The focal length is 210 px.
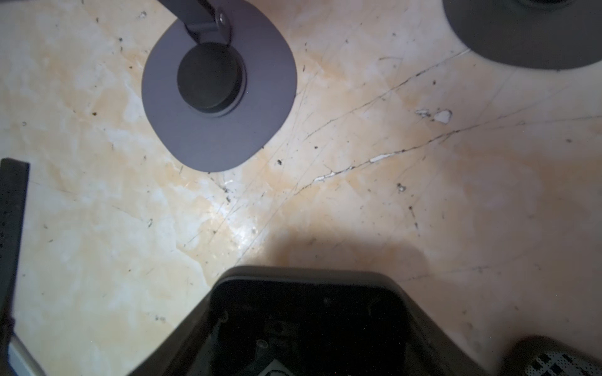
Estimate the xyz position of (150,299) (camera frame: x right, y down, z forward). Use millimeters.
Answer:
(-85, 60, 115)

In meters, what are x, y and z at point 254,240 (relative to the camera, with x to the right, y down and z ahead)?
(-0.026, 0.027, 0.108)

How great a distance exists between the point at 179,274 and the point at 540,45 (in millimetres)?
199

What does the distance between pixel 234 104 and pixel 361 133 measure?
65mm

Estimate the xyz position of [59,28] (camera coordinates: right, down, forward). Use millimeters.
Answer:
(-148, -87, 127)

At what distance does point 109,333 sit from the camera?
118mm

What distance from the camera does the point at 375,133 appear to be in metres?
0.100

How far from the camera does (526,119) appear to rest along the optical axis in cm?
9.2

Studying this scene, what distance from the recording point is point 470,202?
9.4 cm

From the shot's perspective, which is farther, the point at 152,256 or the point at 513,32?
the point at 152,256

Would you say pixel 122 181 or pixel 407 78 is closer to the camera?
pixel 407 78

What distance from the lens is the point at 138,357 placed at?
11.6 cm

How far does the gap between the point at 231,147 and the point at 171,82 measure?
4.9cm

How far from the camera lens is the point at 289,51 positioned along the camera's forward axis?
4.20 inches

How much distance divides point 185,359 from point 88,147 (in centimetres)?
12.6

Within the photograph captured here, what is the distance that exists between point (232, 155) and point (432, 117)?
0.322 feet

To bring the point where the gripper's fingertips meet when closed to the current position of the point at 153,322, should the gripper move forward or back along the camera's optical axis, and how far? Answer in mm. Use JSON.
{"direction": "forward", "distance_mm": 20}

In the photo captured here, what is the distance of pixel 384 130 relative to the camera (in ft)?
0.328

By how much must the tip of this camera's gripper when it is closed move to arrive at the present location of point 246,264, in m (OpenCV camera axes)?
(-0.029, -0.012, 0.014)

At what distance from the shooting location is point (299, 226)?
0.105 meters

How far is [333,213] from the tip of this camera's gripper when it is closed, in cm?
4.0

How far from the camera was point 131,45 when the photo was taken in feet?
0.394

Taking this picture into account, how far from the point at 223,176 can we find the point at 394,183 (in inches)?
3.38

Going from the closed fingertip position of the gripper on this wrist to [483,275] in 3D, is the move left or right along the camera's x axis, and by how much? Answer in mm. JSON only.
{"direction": "right", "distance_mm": 80}
